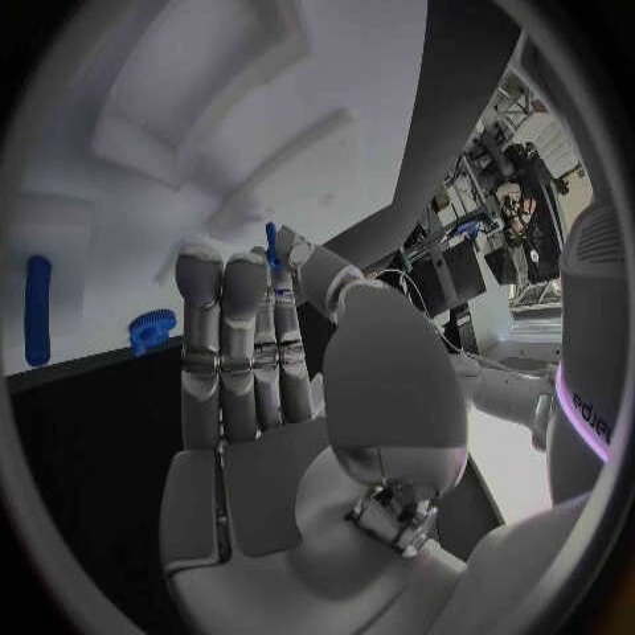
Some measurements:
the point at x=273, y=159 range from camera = 0.086m
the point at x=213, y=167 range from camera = 0.072m
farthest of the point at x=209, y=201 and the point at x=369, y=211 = the point at x=369, y=211
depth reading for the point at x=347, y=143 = 0.097m
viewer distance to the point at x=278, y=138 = 0.075m
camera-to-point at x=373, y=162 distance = 0.123m
